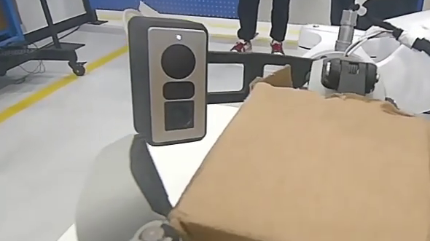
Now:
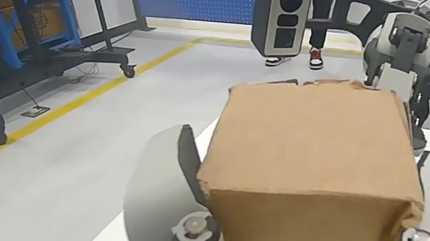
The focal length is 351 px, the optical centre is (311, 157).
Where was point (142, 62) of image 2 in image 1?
[93, 59]
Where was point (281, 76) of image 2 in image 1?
hidden
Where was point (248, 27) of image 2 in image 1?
[206, 19]
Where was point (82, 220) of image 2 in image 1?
[32, 233]
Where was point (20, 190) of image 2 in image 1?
out of view
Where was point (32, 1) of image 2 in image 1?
out of view
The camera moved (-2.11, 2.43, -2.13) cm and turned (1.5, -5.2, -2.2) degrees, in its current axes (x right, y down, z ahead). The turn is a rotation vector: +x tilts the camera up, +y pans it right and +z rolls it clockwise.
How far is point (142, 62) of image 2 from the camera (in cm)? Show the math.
Same point in image 1: (93, 59)
Lens distortion: too large to triangulate
Depth ~ 266.8 cm
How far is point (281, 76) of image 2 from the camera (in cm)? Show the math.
Same point in image 1: hidden, so can't triangulate
Depth ~ 248.3 cm
